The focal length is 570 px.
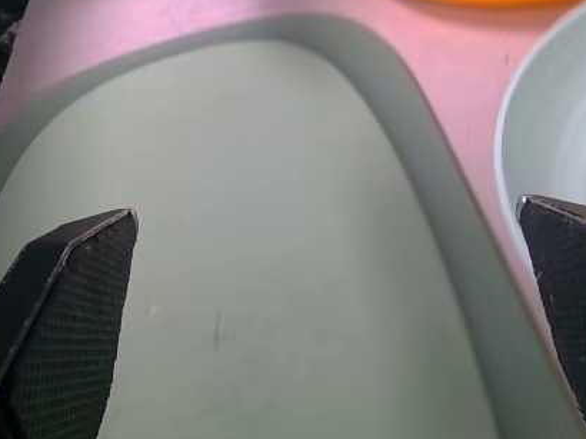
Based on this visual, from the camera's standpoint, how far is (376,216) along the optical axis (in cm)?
19.3

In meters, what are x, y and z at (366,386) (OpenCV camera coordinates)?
(0.020, 0.047, 0.160)

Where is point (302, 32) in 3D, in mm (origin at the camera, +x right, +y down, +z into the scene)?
(4, -91, 268)

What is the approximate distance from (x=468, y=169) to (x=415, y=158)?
0.019 meters

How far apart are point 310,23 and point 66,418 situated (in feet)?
0.777

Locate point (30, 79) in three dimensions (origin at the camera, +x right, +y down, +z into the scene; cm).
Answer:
(-15.2, -8.1, 31.6)

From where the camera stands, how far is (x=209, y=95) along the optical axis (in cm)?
25.3

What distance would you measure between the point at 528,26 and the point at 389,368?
0.159 m

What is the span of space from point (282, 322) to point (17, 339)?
12.3cm

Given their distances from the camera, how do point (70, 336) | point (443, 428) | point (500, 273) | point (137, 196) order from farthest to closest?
point (137, 196)
point (500, 273)
point (443, 428)
point (70, 336)

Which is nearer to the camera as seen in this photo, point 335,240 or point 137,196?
point 335,240

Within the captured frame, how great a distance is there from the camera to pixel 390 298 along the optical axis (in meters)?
0.174

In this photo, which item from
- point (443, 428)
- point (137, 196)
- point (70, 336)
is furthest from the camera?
point (137, 196)

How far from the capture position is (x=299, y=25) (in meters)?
0.272

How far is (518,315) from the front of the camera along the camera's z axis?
0.163 metres

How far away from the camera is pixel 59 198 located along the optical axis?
9.35 inches

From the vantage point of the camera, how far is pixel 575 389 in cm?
8.7

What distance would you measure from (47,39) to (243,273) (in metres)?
0.238

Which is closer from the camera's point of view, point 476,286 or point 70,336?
point 70,336

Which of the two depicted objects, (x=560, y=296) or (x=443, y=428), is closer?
(x=560, y=296)

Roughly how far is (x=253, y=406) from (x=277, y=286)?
0.129 ft

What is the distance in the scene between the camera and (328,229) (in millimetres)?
195

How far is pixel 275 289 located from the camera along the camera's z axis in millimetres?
187
